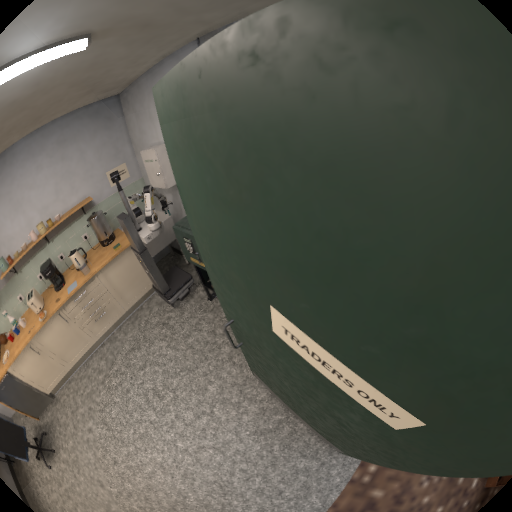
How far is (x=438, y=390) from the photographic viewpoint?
0.458 ft

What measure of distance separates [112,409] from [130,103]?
3.43 m

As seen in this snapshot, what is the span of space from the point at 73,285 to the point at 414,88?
101.63 inches

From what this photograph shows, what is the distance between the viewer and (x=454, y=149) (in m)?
0.07

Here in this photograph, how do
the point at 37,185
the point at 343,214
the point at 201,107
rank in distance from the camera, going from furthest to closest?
1. the point at 37,185
2. the point at 201,107
3. the point at 343,214

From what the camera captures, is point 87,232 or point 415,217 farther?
point 87,232

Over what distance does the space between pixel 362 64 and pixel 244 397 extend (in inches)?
80.27

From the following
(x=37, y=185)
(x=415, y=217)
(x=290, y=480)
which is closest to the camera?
(x=415, y=217)

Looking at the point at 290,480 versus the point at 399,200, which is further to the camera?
the point at 290,480

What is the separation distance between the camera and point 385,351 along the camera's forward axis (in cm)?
20.0

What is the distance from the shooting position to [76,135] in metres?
1.39

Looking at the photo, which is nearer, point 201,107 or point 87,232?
point 201,107

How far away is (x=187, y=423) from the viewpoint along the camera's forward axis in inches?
53.19

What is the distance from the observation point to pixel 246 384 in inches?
64.48

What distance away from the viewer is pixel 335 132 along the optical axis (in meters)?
0.13

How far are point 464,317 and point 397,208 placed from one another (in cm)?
11.2

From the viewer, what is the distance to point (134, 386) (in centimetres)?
160.6

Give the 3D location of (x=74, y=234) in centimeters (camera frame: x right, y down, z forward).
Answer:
(-223.2, -26.4, 180.0)

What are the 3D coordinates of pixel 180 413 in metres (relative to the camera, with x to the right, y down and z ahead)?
(-0.709, 1.479, 1.424)

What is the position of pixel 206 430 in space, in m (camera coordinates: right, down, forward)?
(-0.439, 1.546, 1.306)

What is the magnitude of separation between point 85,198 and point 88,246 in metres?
0.62

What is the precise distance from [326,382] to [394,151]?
48.2 centimetres

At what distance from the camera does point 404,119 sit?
0.273 feet
